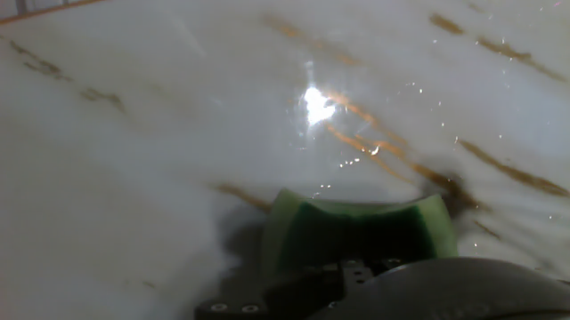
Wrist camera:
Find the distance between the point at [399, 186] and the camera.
It's 0.228 m away.
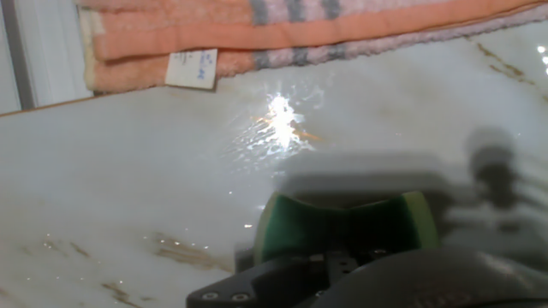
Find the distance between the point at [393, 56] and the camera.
It's 0.228 m away.
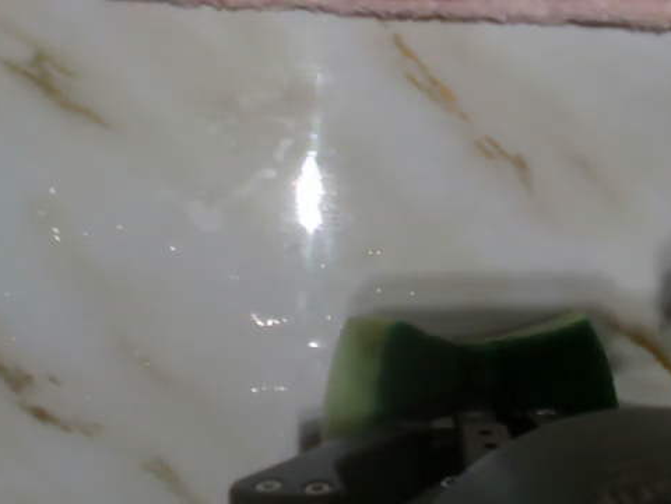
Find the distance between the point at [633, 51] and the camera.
It's 0.230 m away.
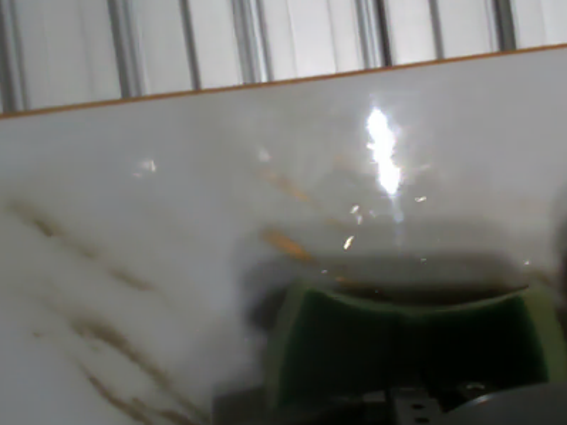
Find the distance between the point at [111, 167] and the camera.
It's 0.240 m away.
